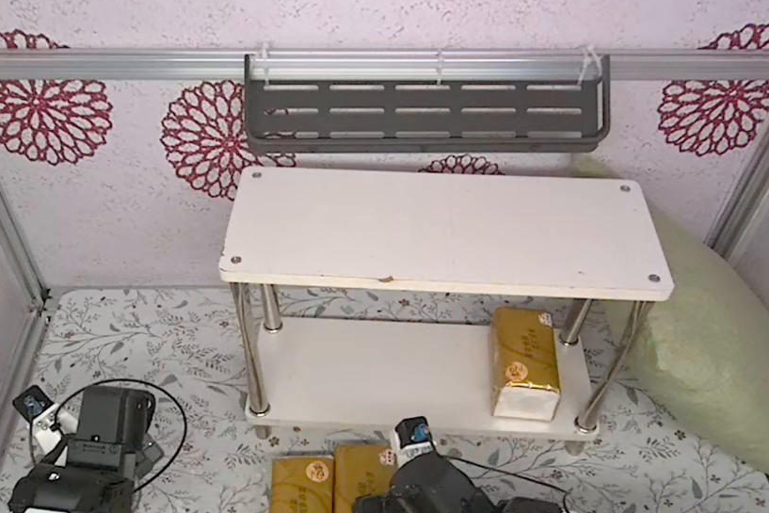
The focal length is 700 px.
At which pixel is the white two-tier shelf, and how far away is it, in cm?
(594, 234), 81.3 cm
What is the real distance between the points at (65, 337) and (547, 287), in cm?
80.8
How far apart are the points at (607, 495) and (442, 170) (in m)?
0.551
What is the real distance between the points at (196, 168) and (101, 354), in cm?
34.1
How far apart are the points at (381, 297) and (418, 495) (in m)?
0.622
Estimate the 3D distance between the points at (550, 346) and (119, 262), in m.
0.747
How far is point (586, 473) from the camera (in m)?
1.012
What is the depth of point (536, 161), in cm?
110.4
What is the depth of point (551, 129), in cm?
95.5
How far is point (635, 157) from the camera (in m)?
1.104
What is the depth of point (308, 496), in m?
0.899
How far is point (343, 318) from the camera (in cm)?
120.9
